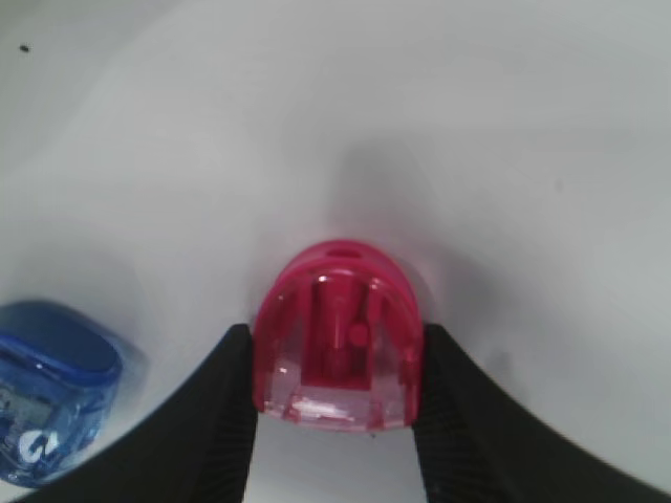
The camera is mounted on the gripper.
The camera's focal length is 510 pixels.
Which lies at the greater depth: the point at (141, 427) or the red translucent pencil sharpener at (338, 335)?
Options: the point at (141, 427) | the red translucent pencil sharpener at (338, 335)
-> the red translucent pencil sharpener at (338, 335)
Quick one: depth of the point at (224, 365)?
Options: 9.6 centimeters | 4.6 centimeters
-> 9.6 centimeters
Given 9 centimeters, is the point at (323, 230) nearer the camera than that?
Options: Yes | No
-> No
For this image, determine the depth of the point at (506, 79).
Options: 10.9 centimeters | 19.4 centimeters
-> 10.9 centimeters
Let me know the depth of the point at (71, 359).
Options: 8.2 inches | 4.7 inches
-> 4.7 inches
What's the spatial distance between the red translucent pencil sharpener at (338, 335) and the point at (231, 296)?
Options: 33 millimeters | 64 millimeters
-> 33 millimeters
